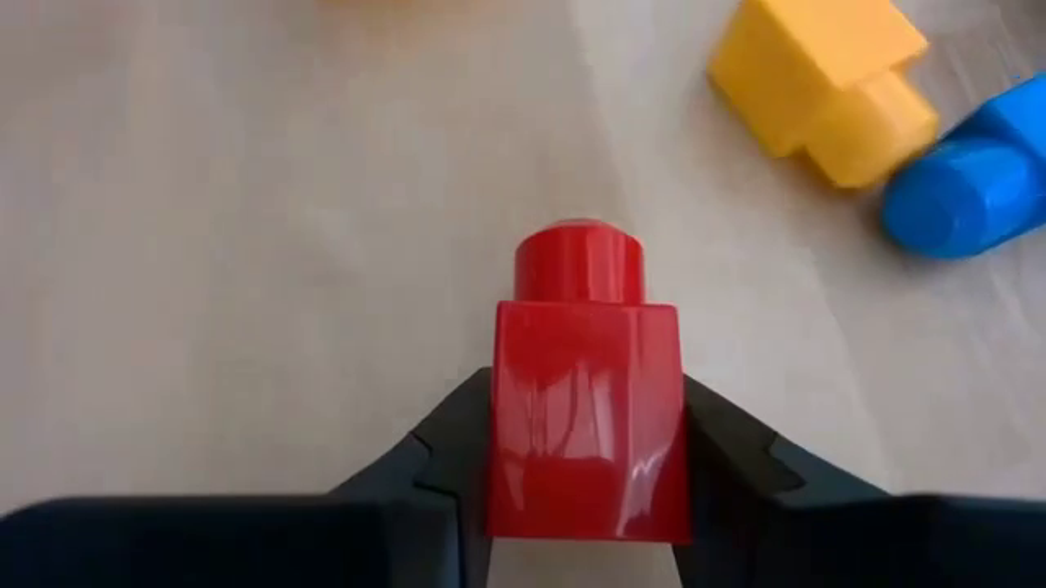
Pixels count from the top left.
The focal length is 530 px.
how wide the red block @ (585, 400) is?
3.0 centimeters.
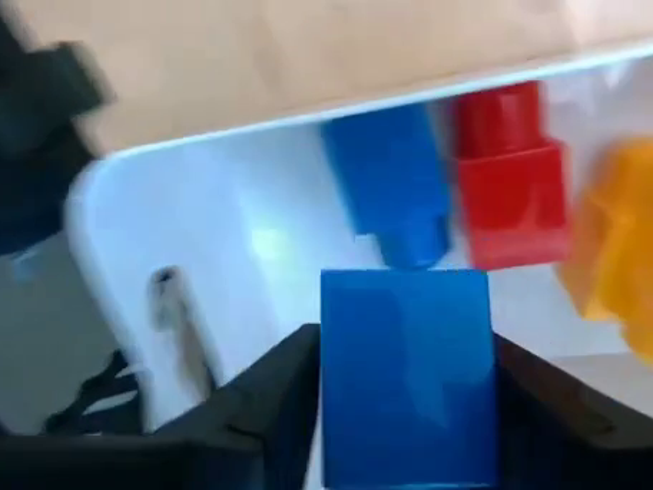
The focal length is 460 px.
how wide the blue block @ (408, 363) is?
3.1 centimeters.
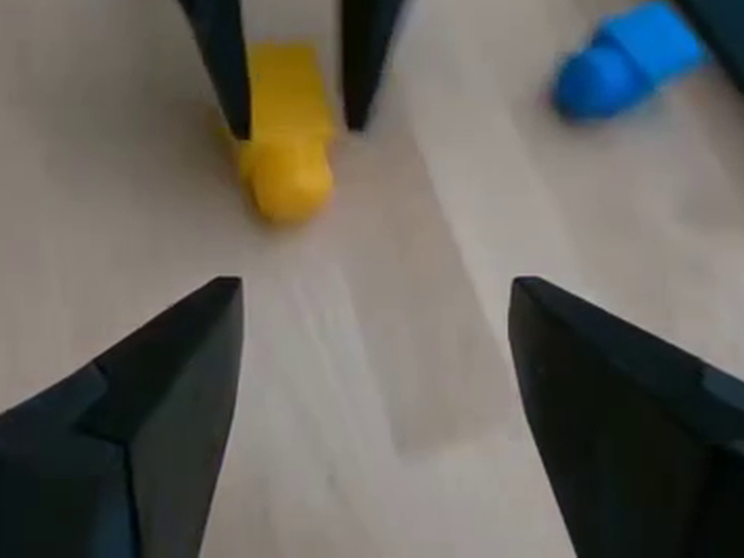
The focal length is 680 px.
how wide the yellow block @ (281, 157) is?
2.7 centimeters.
